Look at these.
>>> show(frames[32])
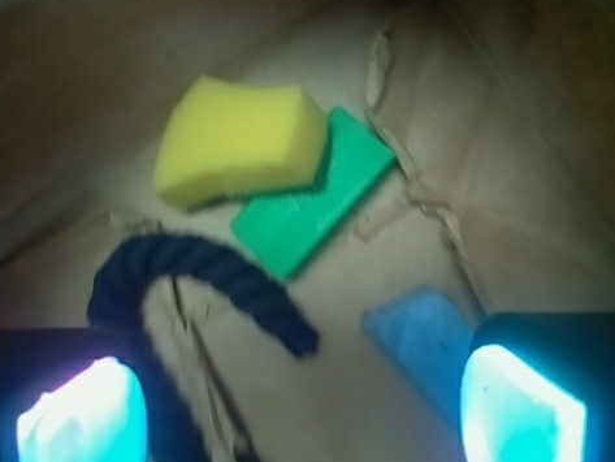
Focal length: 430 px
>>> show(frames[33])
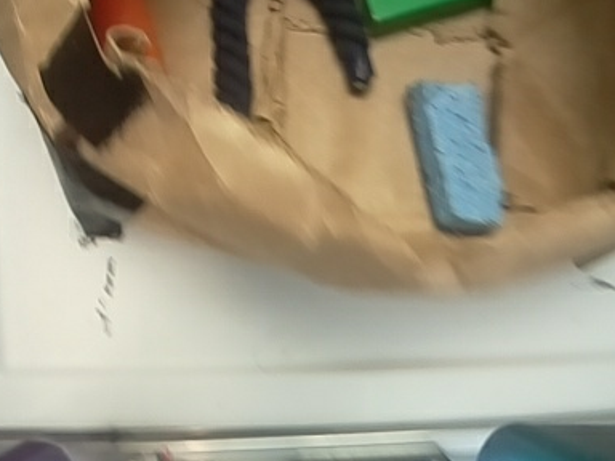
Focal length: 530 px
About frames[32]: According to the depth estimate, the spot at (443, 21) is 15.8 cm from the camera.
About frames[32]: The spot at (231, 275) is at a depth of 15.5 cm.
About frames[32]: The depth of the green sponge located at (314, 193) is 15.3 cm.
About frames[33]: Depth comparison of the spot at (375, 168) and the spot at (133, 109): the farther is the spot at (375, 168).
